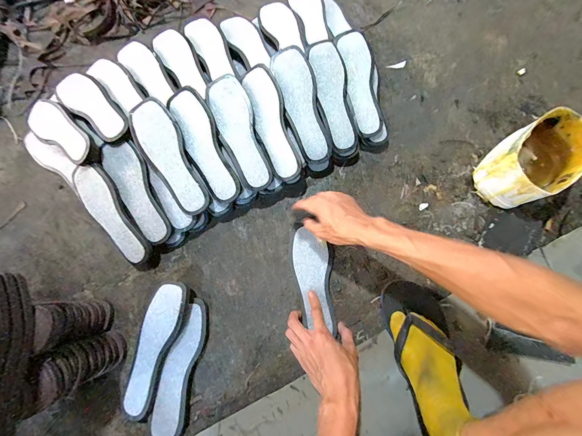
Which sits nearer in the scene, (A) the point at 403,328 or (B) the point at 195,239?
(A) the point at 403,328

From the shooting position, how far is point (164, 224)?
539 mm

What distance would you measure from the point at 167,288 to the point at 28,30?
0.773m

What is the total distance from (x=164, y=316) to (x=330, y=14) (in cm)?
77.8

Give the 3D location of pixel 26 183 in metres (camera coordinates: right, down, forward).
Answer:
(-0.592, -0.078, 0.602)

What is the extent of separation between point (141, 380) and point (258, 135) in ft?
1.698

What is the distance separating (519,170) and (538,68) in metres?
0.410

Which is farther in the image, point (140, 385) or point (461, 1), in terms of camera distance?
point (461, 1)

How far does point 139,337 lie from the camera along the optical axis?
1.707 ft

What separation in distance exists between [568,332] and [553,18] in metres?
0.925

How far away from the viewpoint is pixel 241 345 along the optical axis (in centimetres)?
53.0

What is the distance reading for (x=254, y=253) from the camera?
575mm

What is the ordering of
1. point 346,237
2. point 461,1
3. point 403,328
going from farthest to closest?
point 461,1
point 403,328
point 346,237

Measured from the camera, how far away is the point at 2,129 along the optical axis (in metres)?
0.628

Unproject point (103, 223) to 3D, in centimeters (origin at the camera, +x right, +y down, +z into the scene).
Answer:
(-37.7, 1.2, 54.1)

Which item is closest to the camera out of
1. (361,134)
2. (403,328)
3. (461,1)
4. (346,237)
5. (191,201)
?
(346,237)

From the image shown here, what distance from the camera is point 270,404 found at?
490 mm

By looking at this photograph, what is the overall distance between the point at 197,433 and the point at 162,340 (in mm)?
172

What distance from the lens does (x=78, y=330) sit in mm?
453

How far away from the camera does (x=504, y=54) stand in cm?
70.8

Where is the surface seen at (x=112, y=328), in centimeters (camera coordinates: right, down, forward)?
(-34.9, 21.5, 52.5)

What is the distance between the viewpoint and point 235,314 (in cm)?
54.5
